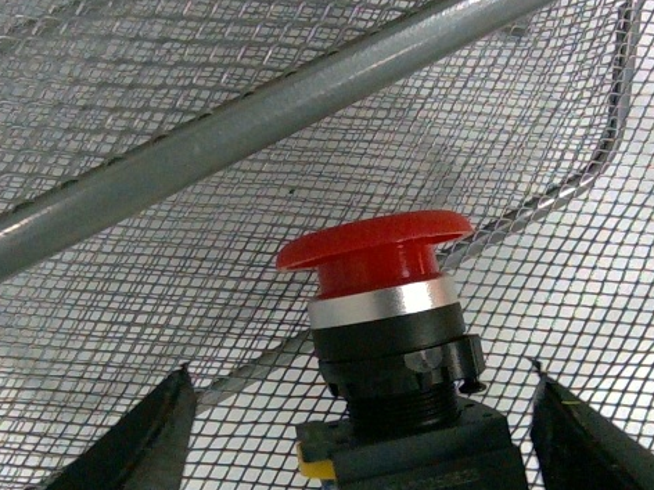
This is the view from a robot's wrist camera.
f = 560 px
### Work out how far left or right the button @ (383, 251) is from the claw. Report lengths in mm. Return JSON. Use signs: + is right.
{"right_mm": 5}

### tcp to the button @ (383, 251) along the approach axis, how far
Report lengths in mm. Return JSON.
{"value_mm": 10}

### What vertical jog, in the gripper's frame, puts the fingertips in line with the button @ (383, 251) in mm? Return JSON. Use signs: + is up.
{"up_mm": 20}

